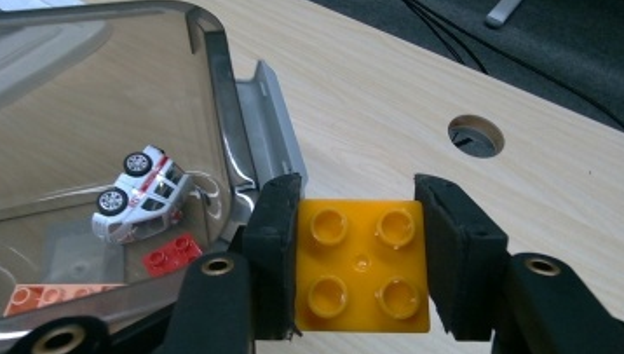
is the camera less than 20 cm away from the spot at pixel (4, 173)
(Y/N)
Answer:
N.
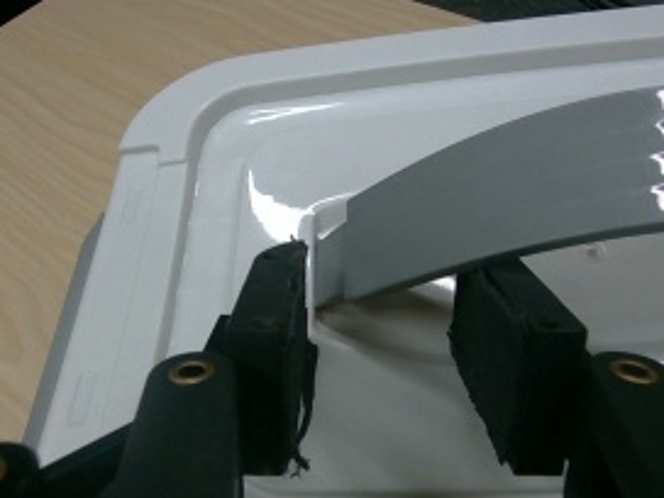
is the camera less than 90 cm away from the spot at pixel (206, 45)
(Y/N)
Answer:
Y.
